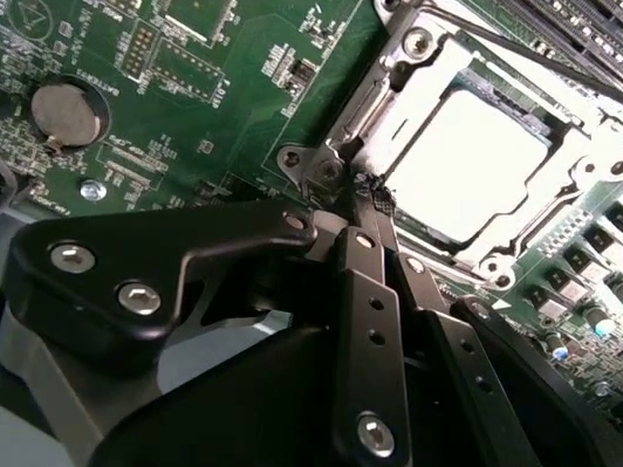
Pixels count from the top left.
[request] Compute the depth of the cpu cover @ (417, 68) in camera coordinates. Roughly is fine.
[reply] approx. 0.13 m
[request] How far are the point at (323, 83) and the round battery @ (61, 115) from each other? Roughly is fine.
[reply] approx. 0.08 m
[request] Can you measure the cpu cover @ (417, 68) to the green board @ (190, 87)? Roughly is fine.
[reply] approx. 0.07 m
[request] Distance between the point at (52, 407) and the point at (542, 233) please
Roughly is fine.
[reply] approx. 0.15 m
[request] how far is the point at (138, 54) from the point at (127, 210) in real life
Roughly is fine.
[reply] approx. 0.06 m
